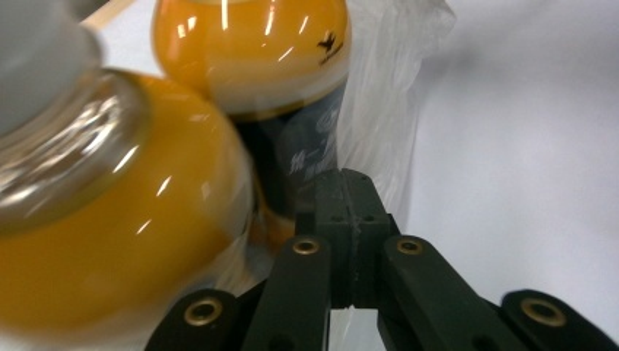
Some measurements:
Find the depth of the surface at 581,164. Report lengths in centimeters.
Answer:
19.8
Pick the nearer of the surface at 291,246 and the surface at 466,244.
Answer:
surface at 291,246
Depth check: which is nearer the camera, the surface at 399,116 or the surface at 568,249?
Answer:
surface at 568,249
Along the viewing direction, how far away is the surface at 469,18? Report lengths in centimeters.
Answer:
28.3
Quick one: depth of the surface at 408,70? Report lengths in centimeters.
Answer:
25.0
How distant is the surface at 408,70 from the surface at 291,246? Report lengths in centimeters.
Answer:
22.0
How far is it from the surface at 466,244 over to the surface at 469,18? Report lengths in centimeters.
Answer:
21.7
